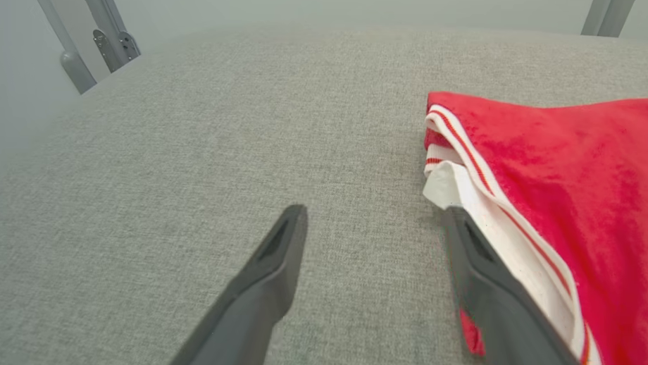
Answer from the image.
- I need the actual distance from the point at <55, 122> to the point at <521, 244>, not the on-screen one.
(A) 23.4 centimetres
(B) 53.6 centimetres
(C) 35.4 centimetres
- C
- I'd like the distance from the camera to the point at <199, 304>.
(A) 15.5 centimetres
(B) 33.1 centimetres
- A
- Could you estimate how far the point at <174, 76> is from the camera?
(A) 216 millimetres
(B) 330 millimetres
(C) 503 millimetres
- B
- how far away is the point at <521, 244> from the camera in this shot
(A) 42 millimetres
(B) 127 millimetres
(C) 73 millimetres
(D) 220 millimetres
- B
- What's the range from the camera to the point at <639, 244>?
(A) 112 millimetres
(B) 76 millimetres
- A
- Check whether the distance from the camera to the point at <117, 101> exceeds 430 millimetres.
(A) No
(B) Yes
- A
